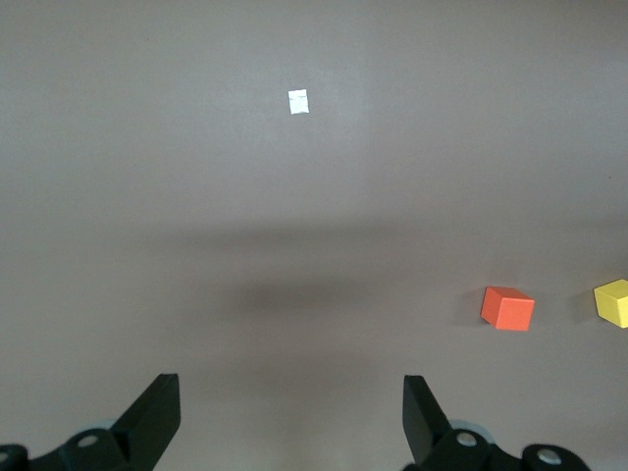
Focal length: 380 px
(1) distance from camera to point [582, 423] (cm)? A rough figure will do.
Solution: About 65 centimeters
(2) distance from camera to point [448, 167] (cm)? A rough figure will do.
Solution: About 54 centimeters
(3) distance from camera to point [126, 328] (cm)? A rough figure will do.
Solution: About 56 centimeters
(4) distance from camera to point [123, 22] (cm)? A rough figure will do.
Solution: About 47 centimeters
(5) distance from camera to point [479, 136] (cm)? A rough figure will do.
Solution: About 53 centimeters
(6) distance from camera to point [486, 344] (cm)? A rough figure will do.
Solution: About 60 centimeters
